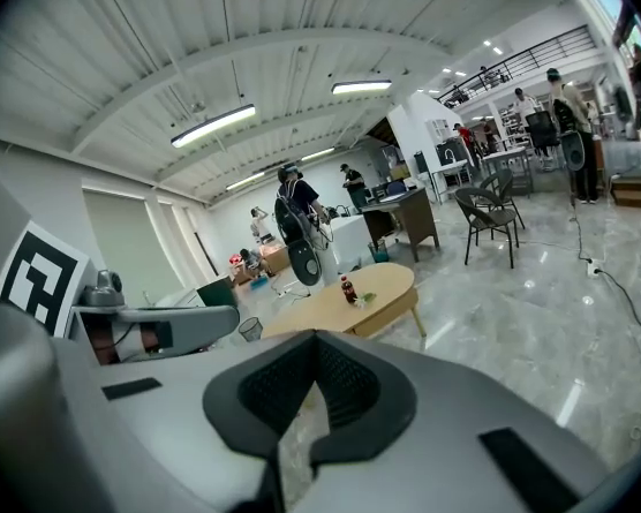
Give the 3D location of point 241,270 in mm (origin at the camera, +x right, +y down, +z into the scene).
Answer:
(-1984, 361, 4179)

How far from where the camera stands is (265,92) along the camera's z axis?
6.118 feet

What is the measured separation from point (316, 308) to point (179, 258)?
311.9 cm

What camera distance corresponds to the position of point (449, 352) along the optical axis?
830 mm

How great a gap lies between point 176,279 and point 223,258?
7.313ft

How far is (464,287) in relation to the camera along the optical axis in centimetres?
118.7

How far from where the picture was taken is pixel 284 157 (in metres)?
4.414

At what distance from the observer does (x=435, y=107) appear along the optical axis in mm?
3669

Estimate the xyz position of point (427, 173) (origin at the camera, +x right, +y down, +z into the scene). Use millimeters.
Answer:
(2551, -1951, 3529)

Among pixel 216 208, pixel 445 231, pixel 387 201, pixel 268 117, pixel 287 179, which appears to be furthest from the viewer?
pixel 216 208

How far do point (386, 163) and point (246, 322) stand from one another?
5.755 meters

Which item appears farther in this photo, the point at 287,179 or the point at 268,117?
the point at 268,117

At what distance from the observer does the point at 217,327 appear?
0.135m

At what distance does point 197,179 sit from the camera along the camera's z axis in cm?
358.5

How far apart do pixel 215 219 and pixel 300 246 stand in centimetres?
421.7

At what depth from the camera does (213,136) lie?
2.371 metres

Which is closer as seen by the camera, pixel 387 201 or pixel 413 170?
pixel 387 201

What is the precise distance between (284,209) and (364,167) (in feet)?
14.208

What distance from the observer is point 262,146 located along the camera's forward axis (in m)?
3.664

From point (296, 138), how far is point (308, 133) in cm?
33.9

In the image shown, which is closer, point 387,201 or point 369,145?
point 387,201

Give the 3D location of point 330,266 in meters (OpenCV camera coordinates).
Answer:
(0.108, 0.115, 1.925)

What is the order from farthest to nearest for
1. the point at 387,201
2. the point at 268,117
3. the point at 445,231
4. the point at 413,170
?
the point at 413,170 > the point at 268,117 > the point at 445,231 > the point at 387,201
